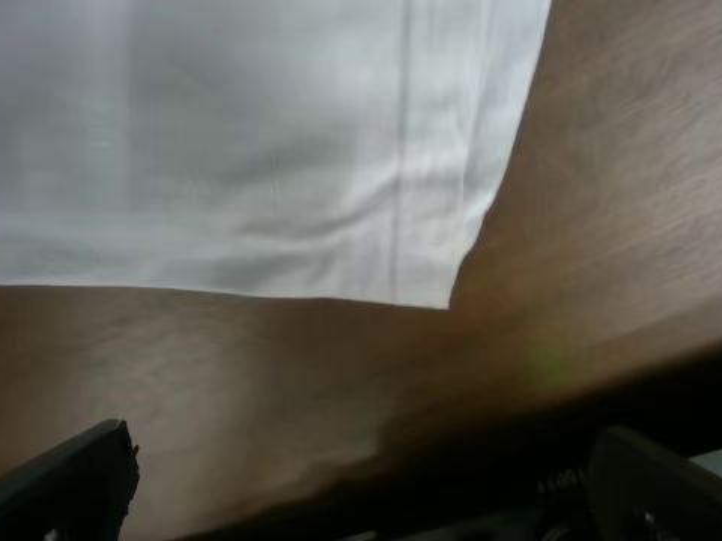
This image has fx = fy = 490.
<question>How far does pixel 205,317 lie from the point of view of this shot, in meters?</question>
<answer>0.190 m</answer>
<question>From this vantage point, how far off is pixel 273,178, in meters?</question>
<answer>0.157 m</answer>
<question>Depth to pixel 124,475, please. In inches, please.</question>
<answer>3.6 in</answer>
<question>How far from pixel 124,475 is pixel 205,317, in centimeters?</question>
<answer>10.1 cm</answer>
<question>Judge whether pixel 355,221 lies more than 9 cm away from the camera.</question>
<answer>Yep</answer>
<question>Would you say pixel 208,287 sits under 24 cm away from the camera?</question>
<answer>Yep</answer>
